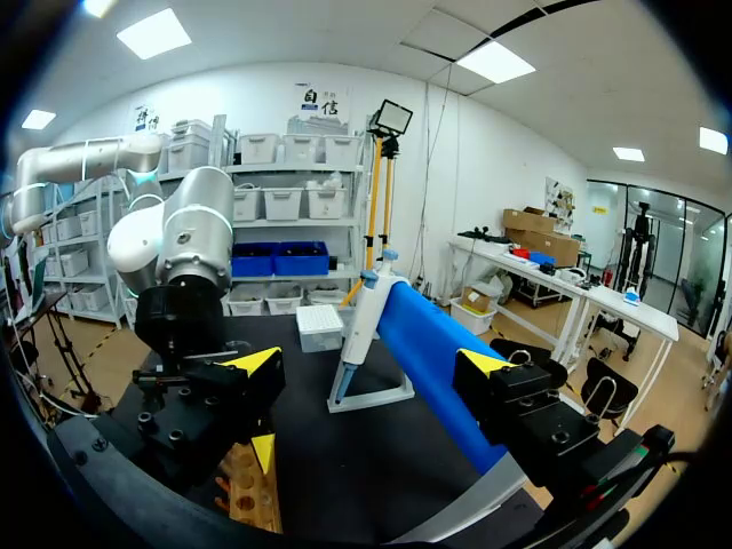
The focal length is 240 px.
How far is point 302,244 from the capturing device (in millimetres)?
2211

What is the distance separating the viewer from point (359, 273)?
1967 mm

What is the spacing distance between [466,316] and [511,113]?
2.90 metres

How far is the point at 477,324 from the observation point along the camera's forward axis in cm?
197.3

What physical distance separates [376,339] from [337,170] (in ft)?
4.68

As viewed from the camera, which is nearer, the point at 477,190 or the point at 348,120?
the point at 348,120

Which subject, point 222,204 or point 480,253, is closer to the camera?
point 222,204

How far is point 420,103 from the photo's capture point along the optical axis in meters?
2.21

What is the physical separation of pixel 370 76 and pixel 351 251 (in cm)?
191.5

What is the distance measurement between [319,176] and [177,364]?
2080 millimetres

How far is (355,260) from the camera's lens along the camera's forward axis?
2253 mm

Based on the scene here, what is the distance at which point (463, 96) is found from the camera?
232.9cm

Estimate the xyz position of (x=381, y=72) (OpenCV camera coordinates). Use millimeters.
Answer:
(113, -2117, 1992)

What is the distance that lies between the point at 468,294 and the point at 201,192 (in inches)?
87.45

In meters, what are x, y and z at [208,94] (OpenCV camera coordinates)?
(-1.641, -1.752, 1.537)

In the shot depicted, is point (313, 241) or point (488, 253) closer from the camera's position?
point (488, 253)

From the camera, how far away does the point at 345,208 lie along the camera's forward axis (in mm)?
2202

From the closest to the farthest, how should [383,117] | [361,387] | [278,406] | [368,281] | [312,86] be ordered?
[368,281] < [278,406] < [361,387] < [383,117] < [312,86]

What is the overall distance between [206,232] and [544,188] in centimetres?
442.9

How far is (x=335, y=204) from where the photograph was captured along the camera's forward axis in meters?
1.71

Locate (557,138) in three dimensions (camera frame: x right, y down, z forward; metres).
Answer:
(3.212, -2.213, 2.768)

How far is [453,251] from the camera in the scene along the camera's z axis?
263.2cm

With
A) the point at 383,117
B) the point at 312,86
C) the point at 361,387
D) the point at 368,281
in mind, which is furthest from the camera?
the point at 312,86
